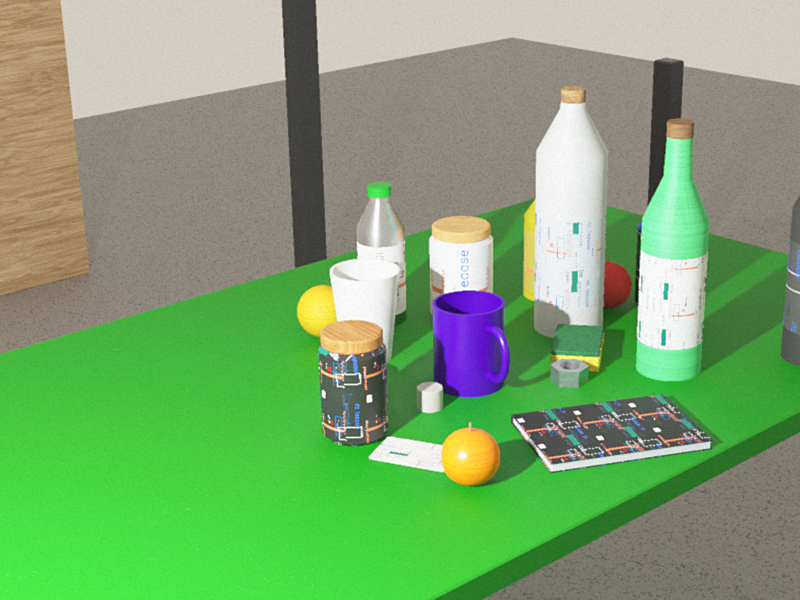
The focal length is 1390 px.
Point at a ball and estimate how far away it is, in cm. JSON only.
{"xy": [317, 309], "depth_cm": 174.2}
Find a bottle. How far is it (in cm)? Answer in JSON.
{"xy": [570, 219], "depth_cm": 170.1}
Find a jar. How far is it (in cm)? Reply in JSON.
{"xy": [353, 382], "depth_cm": 145.6}
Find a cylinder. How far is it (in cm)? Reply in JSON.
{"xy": [429, 397], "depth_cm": 155.6}
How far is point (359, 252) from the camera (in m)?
1.791
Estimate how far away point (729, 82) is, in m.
6.604
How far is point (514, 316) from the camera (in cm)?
183.6
